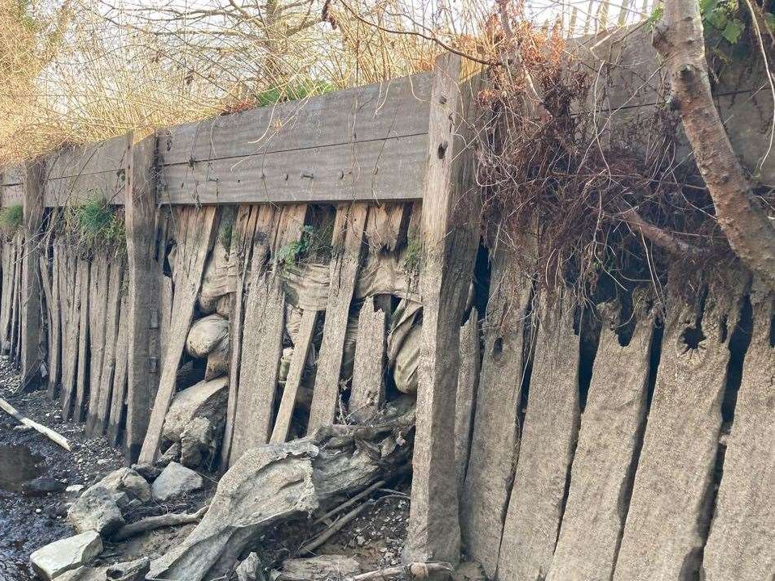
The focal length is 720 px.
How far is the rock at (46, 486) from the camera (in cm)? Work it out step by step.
Endpoints: (22, 487), (65, 485)
Real size ~ 36.0 cm
Apparent size = sqrt((65 - 22)**2 + (487 - 485)**2) = 43 px
Distance = focal length * real size / apparent size = 720 * 36.0 / 43 = 602.8 cm
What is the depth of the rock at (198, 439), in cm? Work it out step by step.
Endpoints: (197, 416), (197, 469)
Real size ~ 37.8 cm
Apparent size = 469 - 416 = 53 px
Distance = focal length * real size / apparent size = 720 * 37.8 / 53 = 513.5 cm
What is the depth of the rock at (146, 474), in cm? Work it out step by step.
Endpoints: (132, 465), (153, 481)
Real size ~ 19.9 cm
Apparent size = sqrt((153 - 132)**2 + (481 - 465)**2) = 26 px
Distance = focal length * real size / apparent size = 720 * 19.9 / 26 = 551.1 cm
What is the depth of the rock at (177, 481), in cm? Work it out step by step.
Endpoints: (151, 484), (203, 484)
Real size ~ 36.3 cm
Apparent size = 203 - 151 = 52 px
Distance = focal length * real size / apparent size = 720 * 36.3 / 52 = 502.6 cm
